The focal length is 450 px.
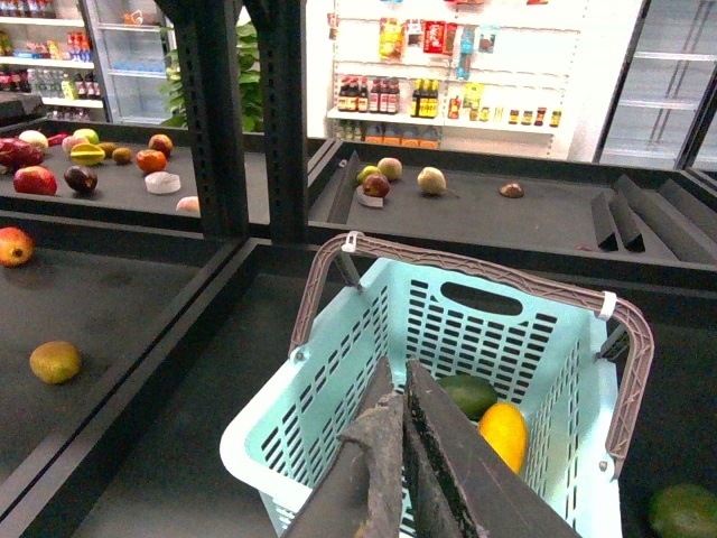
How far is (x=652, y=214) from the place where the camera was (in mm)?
1268

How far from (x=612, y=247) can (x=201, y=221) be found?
3.285 feet

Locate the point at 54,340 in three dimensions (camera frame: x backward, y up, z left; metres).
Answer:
(-0.742, -0.109, 0.509)

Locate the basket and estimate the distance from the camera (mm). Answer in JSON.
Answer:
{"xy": [337, 371], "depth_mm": 504}

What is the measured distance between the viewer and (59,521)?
1.476ft

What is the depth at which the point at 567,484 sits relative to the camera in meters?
0.380

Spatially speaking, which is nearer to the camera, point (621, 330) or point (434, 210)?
point (621, 330)

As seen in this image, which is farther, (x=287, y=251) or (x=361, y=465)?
(x=287, y=251)

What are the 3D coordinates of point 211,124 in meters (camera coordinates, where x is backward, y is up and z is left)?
(-0.839, 0.282, 0.276)

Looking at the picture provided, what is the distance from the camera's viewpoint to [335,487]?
0.217ft

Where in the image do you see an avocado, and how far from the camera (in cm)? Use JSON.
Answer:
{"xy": [469, 392], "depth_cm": 59.3}

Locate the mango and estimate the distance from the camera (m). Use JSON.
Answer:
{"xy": [503, 433], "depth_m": 0.529}

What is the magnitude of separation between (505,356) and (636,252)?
72.5cm

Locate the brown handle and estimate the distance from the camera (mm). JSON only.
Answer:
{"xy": [471, 268], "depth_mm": 370}

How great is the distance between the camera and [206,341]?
733mm

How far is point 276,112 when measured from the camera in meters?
0.811

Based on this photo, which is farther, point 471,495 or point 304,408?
point 304,408

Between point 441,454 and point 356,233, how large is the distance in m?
0.350

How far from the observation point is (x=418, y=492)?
0.253 ft

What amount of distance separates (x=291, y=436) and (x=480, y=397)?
0.280 m

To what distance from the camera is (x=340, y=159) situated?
1.589 m
